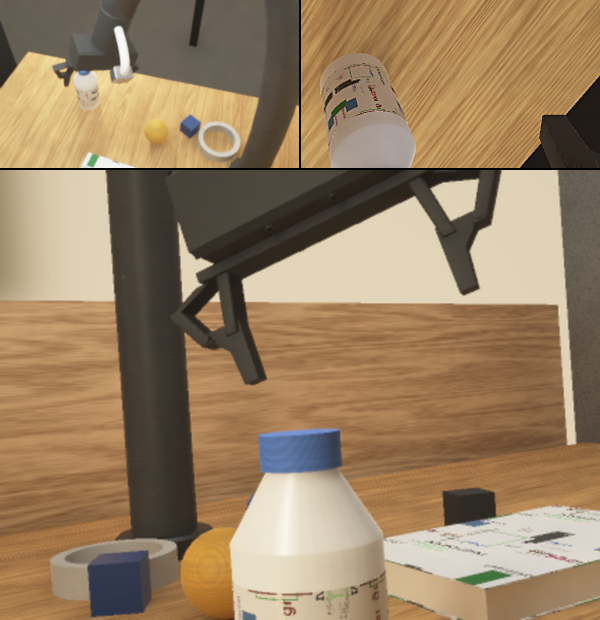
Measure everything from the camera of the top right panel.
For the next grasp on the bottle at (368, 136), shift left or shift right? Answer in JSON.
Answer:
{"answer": "left"}
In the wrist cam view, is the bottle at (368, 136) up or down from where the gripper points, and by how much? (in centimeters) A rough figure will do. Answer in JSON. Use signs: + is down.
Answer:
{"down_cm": 6}
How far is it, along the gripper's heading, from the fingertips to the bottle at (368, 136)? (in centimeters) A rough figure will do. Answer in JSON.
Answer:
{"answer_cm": 7}
